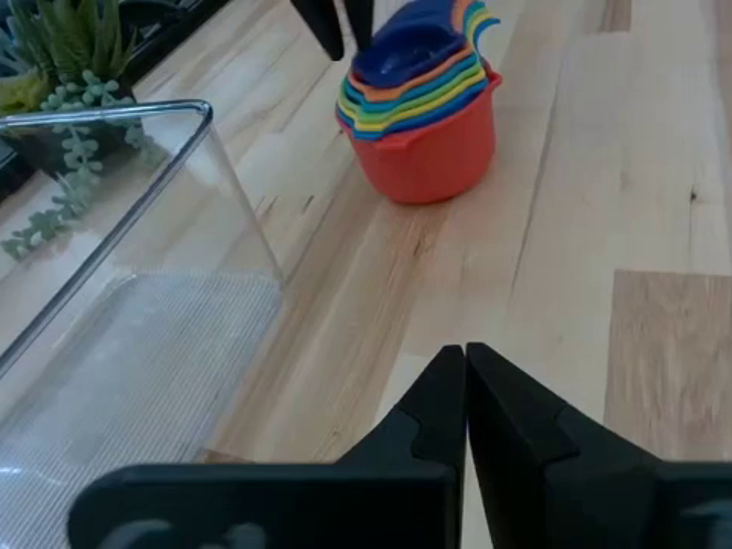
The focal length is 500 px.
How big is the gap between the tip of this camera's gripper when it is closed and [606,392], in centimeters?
9.7

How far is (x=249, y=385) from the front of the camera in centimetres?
23.1

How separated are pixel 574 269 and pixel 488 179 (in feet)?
0.265

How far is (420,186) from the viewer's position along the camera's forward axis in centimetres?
25.9

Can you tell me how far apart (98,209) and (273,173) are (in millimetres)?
142

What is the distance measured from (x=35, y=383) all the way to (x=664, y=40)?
1.416ft

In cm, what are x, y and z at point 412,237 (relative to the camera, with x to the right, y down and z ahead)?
(2.5, -2.0, 26.2)

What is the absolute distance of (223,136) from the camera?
40.4cm

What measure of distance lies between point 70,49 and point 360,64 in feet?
0.806

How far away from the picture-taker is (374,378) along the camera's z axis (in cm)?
21.2

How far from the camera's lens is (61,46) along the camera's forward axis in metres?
0.365

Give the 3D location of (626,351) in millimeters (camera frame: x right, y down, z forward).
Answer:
(101, 30, 181)

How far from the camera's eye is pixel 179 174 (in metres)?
0.196

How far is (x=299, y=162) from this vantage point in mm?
344

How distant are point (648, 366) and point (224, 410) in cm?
17.8

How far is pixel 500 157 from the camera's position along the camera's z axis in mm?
281

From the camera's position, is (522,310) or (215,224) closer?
(522,310)

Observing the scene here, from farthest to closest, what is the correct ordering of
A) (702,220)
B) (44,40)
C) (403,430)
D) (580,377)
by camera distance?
1. (44,40)
2. (702,220)
3. (580,377)
4. (403,430)

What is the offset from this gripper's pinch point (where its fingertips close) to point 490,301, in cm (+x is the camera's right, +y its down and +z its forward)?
(3.5, -0.8, 11.1)

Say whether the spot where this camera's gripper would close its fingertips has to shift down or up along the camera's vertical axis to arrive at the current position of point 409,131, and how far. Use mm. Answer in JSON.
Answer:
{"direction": "up", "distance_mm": 87}

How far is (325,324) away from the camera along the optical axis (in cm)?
24.1

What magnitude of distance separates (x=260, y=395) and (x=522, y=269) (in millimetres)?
132

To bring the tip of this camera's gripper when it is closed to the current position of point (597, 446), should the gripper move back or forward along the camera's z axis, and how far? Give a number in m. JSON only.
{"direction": "back", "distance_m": 0.049}

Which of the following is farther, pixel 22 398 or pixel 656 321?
pixel 22 398

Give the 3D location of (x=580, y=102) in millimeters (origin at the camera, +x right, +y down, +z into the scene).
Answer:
(132, -106, 293)

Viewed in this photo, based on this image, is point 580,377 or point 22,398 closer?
point 580,377

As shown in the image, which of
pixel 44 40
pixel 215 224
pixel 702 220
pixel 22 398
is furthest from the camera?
pixel 44 40
